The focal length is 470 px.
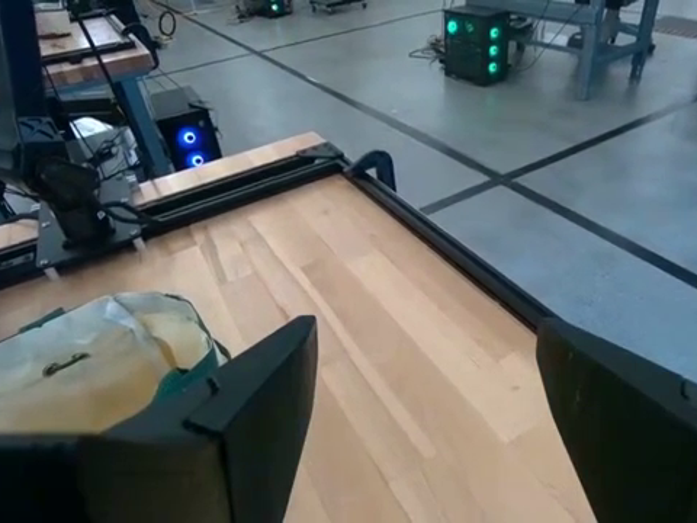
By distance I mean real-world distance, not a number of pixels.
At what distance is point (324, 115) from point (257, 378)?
3412 millimetres

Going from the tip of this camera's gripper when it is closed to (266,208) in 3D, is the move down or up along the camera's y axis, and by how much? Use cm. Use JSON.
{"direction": "up", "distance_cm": 9.5}

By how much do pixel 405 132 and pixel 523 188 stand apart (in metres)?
0.950

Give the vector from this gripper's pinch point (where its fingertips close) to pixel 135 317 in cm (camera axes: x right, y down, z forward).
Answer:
(-16.2, 2.0, 22.1)

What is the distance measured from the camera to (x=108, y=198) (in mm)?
692

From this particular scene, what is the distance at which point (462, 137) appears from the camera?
2773 mm

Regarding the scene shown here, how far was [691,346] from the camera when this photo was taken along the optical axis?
4.524 ft

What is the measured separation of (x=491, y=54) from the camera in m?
3.308

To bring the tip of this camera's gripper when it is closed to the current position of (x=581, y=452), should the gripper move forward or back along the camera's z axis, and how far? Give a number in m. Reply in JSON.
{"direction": "back", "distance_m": 0.024}

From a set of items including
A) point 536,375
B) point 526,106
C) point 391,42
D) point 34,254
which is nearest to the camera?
point 536,375

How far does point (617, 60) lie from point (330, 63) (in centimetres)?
240.0

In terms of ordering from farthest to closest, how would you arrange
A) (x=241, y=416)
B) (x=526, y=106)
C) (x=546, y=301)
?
(x=526, y=106)
(x=546, y=301)
(x=241, y=416)

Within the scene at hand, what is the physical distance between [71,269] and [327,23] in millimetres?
5387

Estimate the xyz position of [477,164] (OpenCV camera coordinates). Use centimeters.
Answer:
(69.1, -51.9, 247.5)

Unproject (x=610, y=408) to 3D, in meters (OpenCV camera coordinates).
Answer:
(0.043, 0.024, 0.074)

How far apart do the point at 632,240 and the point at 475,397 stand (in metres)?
1.772

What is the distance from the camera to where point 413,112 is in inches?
124.15

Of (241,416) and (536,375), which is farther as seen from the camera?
(536,375)

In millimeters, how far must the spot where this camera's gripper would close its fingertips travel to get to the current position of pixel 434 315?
374

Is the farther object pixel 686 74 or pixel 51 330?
pixel 686 74

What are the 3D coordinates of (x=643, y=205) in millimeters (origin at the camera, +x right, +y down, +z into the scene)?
(1317, -250, 1986)

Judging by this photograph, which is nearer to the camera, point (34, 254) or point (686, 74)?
point (34, 254)

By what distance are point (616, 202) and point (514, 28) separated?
6.338 ft

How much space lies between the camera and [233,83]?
4.151 meters

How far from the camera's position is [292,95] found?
3.732 meters

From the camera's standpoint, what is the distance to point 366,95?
3539 mm

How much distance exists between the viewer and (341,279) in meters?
0.542
